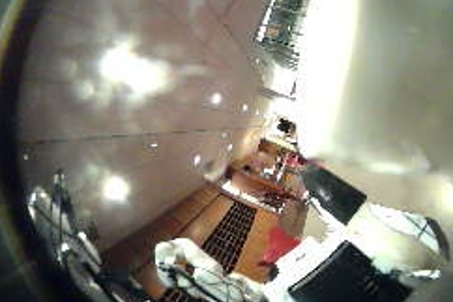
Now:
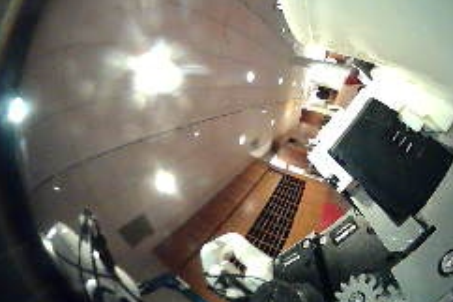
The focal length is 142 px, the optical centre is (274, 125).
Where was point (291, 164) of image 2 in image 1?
[243, 191]
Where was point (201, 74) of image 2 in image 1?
[172, 86]
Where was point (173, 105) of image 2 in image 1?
[139, 111]
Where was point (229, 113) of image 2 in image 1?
[189, 131]
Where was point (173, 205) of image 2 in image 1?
[120, 215]
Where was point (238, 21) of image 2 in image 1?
[218, 45]
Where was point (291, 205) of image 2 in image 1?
[240, 232]
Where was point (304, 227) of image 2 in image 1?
[254, 255]
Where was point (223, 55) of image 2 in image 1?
[196, 73]
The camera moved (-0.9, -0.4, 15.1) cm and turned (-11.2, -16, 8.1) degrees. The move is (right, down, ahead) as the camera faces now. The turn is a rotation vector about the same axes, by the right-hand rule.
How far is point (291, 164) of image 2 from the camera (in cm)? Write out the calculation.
Match in image 1: (243, 191)
Lens distortion: small
Corrected for the turn = (243, 191) rotated by (11.2, 16, -8.1) degrees = (291, 160)
Shift in y = 160 - 164 = -4 px, too small to triangulate
Estimated depth: about 560.1 cm
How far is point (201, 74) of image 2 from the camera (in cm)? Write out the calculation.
Match in image 1: (172, 86)
Lens distortion: too large to triangulate
Estimated depth: about 216.5 cm
